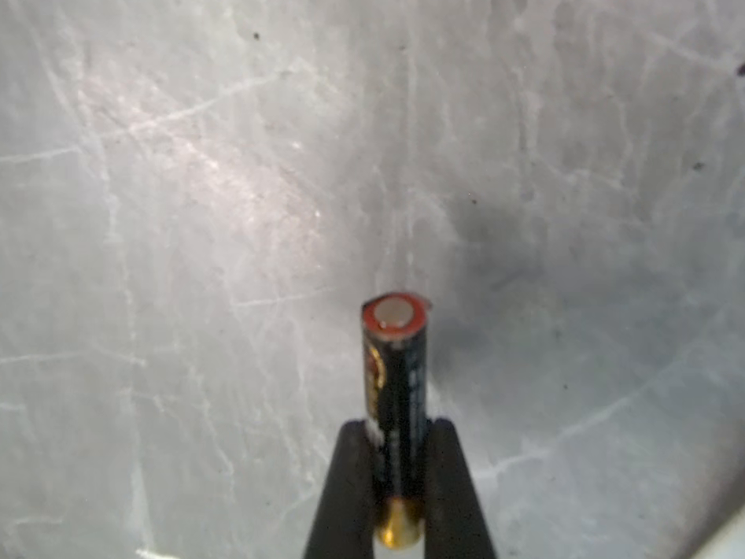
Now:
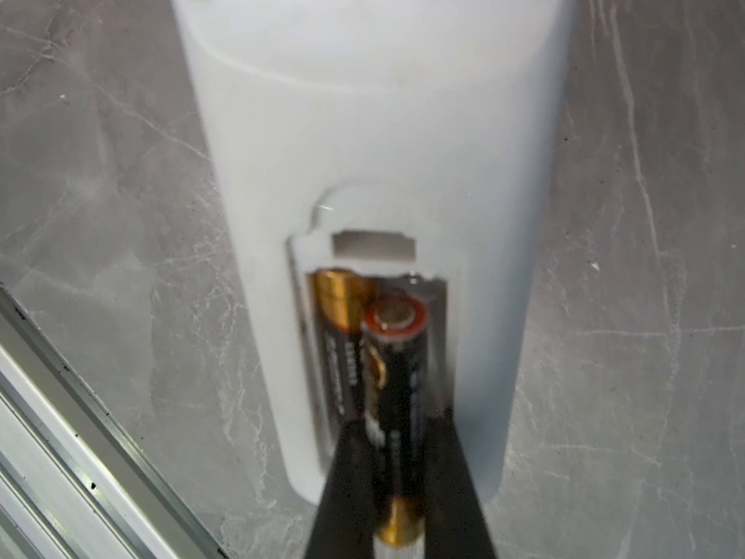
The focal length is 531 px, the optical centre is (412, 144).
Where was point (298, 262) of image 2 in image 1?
moved
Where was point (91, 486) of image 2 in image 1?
out of view
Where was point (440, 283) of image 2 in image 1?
moved
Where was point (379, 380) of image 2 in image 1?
moved
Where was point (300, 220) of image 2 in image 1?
moved
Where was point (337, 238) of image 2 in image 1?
moved
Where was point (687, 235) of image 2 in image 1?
out of view
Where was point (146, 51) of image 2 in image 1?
out of view
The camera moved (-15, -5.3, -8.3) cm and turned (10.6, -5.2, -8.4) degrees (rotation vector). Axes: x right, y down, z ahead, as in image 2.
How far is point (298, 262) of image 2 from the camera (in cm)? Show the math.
Match in image 1: it moved, so can't triangulate
Depth ≈ 7.7 cm
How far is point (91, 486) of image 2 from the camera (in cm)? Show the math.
Match in image 1: out of view, so can't triangulate
Depth ≈ 25.1 cm
